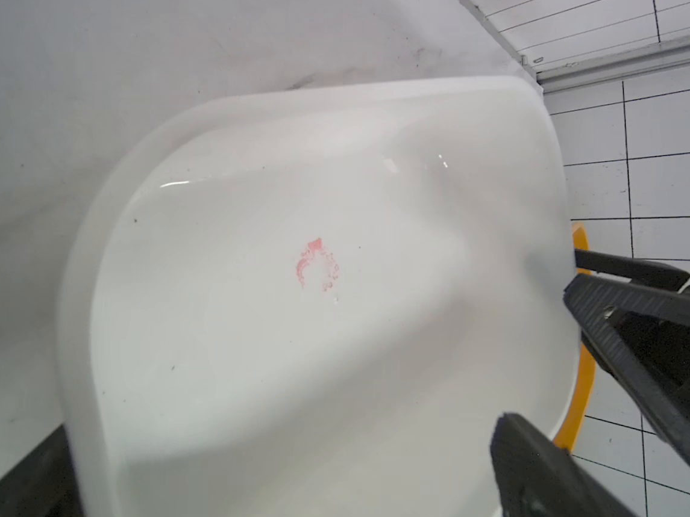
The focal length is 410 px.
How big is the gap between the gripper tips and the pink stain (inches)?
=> 4.2 inches
